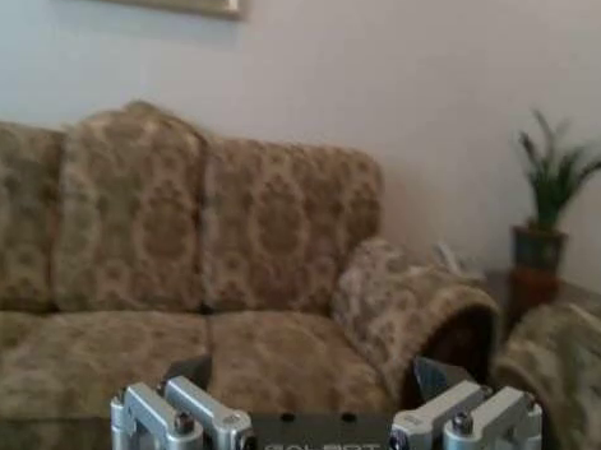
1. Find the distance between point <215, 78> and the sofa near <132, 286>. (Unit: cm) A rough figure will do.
About 78 cm apart.
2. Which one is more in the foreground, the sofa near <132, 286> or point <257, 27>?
Should be the sofa near <132, 286>.
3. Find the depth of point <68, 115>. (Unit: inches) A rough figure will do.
67 in from the camera.
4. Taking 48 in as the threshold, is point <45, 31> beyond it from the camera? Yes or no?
Yes
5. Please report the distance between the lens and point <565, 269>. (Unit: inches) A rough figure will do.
Estimated at 95 in.
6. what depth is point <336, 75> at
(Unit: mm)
Looks like 1972 mm.
